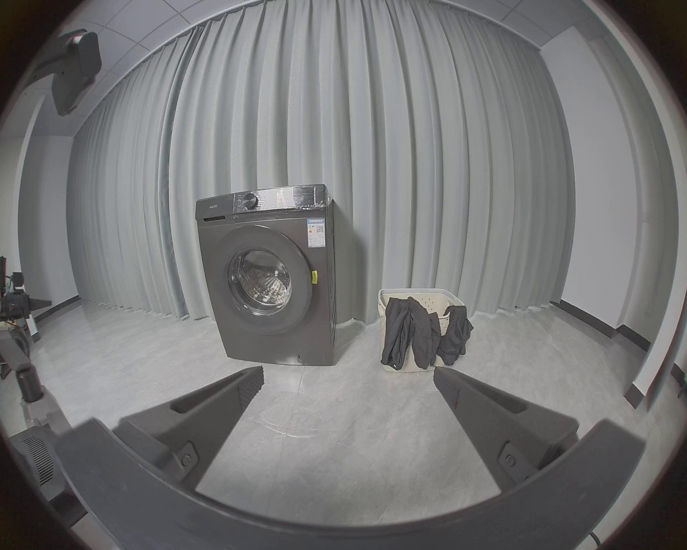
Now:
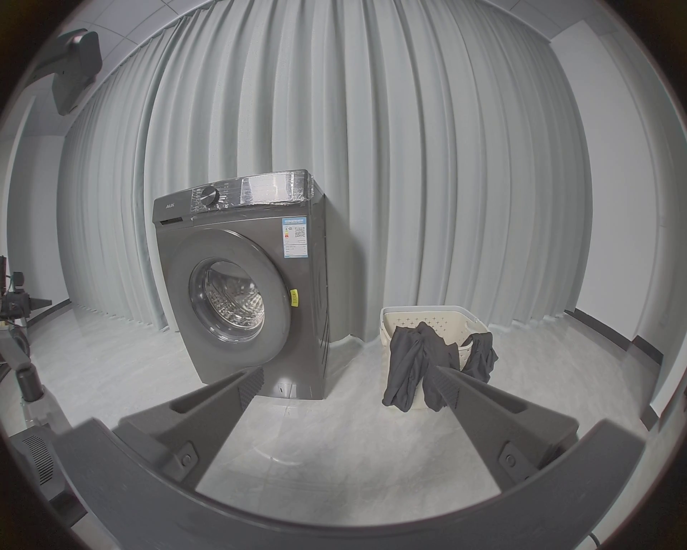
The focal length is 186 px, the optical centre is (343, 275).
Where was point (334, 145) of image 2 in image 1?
[341, 159]
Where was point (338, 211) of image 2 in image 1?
[343, 211]
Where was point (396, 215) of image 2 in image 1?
[391, 215]
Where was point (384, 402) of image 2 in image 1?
[382, 361]
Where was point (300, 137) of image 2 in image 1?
[312, 150]
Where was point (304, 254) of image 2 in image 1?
[322, 244]
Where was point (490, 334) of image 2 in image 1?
[465, 308]
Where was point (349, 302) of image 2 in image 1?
[353, 289]
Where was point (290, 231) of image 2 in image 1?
[312, 228]
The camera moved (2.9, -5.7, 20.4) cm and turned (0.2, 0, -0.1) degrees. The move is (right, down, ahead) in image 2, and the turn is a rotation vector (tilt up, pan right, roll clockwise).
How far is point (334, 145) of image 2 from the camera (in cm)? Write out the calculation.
Match in image 1: (341, 159)
Lens distortion: too large to triangulate
Estimated depth ≈ 78.8 cm
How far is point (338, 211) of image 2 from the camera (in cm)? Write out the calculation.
Match in image 1: (343, 211)
Lens distortion: small
With the camera's turn undone = (343, 211) rotated by (-0.2, 0, 0.1) degrees = (343, 212)
Shift in x = 343 - 338 = 5 px, too small to triangulate
Estimated depth ≈ 88.4 cm
